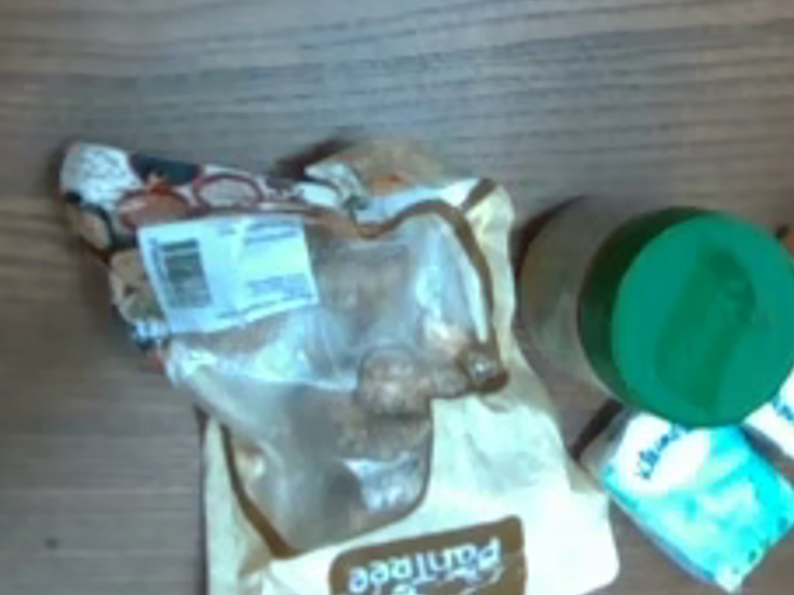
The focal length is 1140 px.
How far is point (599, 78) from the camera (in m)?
0.415
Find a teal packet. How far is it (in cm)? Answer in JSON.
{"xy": [715, 505], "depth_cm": 40.9}
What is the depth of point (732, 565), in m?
0.414
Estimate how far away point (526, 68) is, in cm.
40.8
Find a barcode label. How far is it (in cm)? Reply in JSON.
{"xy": [225, 260], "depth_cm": 34.6}
